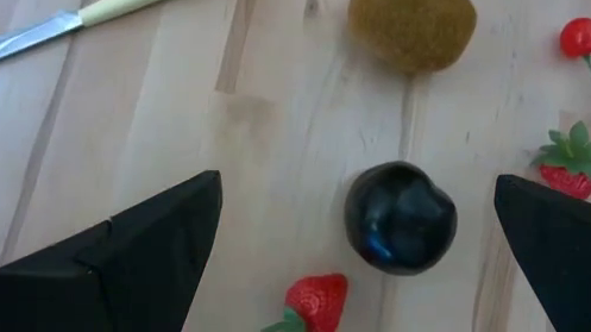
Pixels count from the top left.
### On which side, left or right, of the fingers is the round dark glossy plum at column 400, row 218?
Easy: right.

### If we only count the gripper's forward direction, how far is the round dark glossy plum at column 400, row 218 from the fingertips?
0.058 meters from the fingertips.

